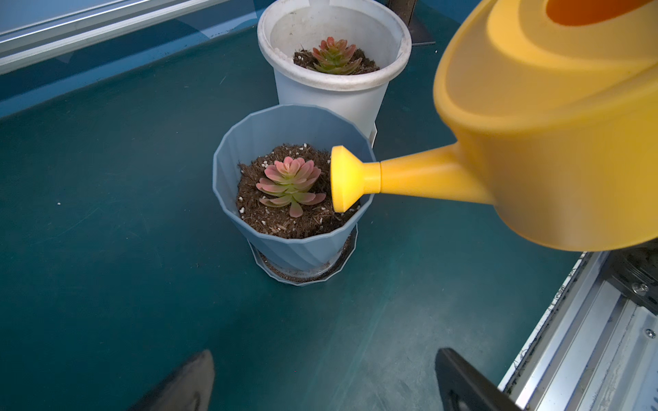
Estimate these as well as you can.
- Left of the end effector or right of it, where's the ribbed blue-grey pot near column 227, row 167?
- Left
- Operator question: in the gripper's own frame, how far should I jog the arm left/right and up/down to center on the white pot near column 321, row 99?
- Left by 0.4 cm / up by 8.5 cm
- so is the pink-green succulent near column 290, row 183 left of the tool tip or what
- Yes
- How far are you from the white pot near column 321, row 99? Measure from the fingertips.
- 21.3 cm
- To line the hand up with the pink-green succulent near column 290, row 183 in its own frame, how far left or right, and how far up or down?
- Left by 3.1 cm / up by 2.1 cm
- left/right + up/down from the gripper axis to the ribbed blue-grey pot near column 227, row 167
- Left by 8.8 cm / up by 3.4 cm
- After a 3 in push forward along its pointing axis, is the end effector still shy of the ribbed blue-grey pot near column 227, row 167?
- Yes
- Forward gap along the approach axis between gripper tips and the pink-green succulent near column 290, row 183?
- 14.0 cm
